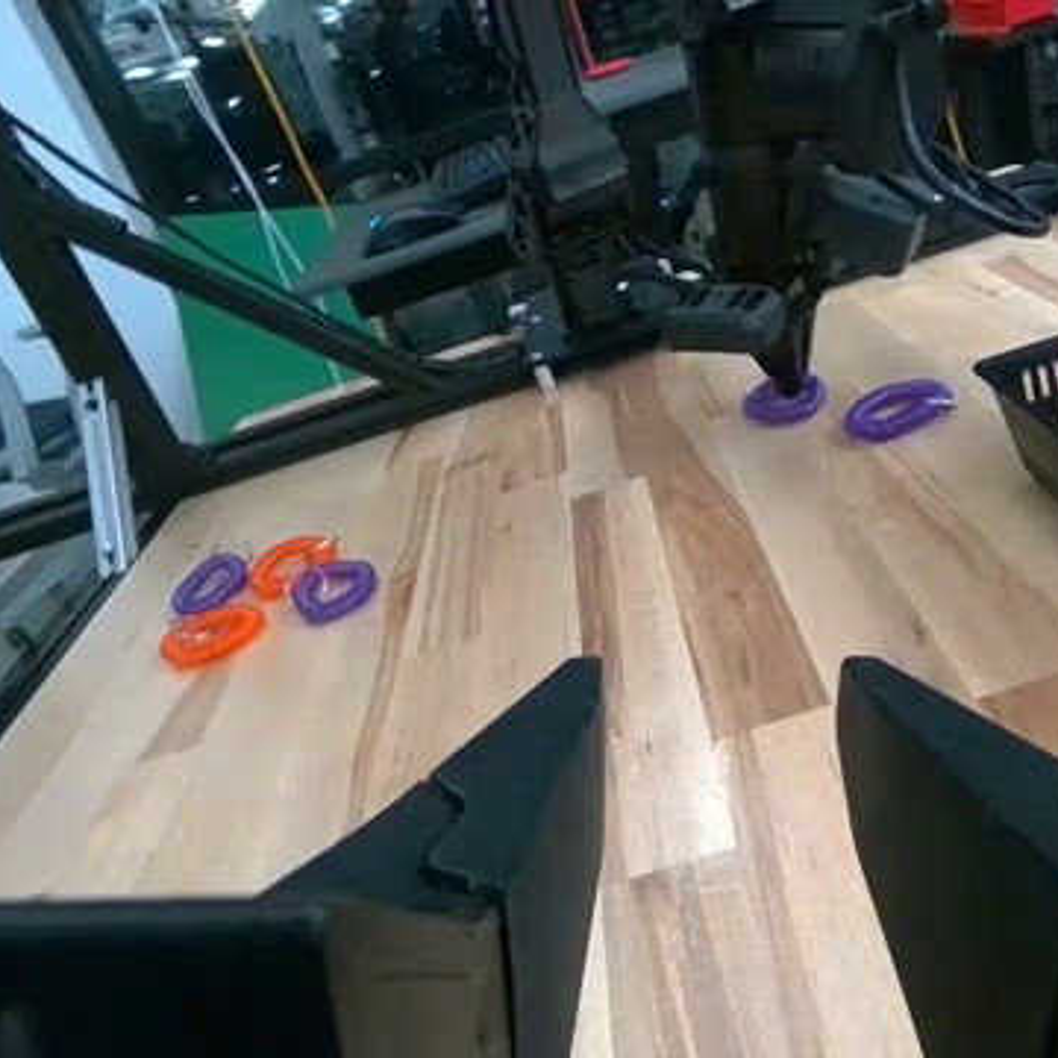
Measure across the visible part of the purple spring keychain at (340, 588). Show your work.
Actual size ≈ 4.3 cm
Endpoints: (296, 603), (374, 577)
Size in the image = √((374 − 296)² + (603 − 577)²) = 82 px
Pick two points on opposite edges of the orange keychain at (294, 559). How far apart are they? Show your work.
Actual size ≈ 5.0 cm
Endpoints: (254, 587), (327, 538)
Size in the image = √((327 − 254)² + (587 − 538)²) = 88 px
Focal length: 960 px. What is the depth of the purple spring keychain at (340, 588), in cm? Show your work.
Distance = focal length × actual size ÷ size in the image = 960 × 4.3 ÷ 82 = 50.3 cm
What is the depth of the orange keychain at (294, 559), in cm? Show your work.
Distance = focal length × actual size ÷ size in the image = 960 × 5.0 ÷ 88 = 54.5 cm
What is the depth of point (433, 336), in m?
1.022
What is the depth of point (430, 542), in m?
0.544
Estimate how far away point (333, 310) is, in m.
1.115
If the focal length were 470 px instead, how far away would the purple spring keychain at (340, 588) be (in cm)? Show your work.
Distance = focal length × actual size ÷ size in the image = 470 × 4.3 ÷ 82 = 24.6 cm
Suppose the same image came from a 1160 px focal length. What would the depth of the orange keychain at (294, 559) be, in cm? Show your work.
Distance = focal length × actual size ÷ size in the image = 1160 × 5.0 ÷ 88 = 65.9 cm
